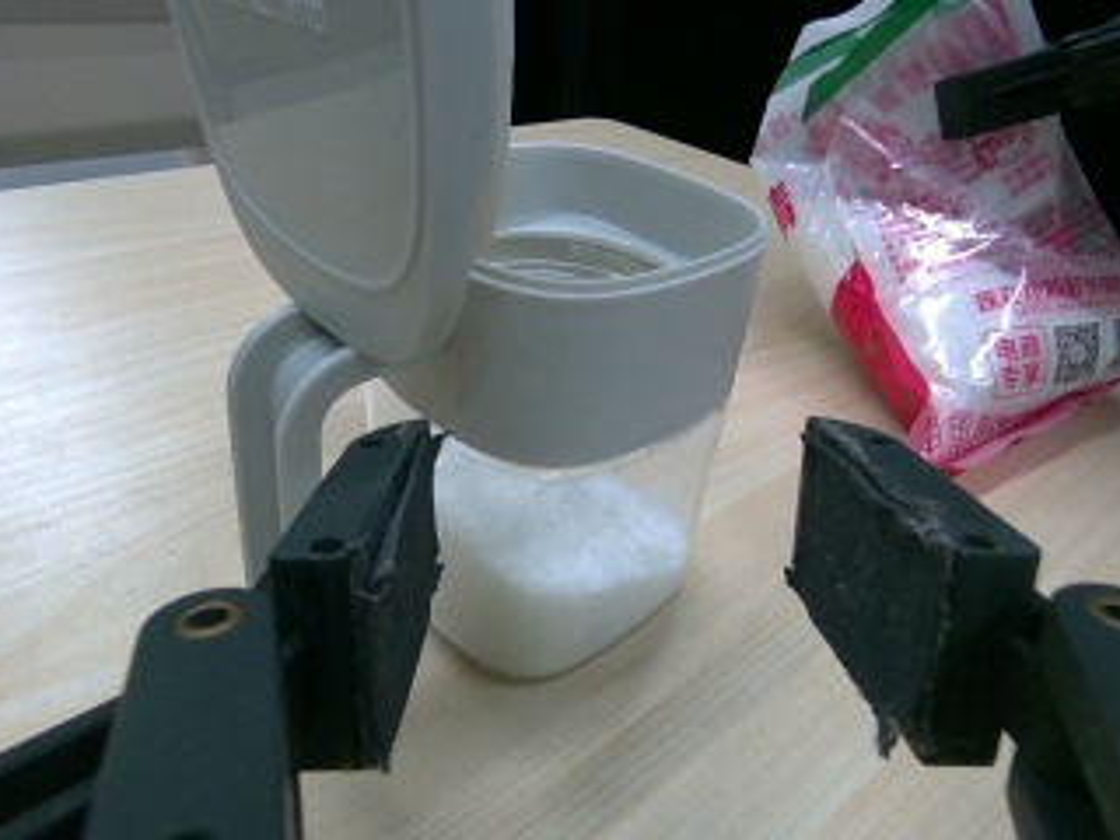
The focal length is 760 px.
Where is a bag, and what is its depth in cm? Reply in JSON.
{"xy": [967, 246], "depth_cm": 29.0}
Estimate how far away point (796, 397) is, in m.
0.297
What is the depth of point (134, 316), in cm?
29.8
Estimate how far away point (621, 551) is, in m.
0.166
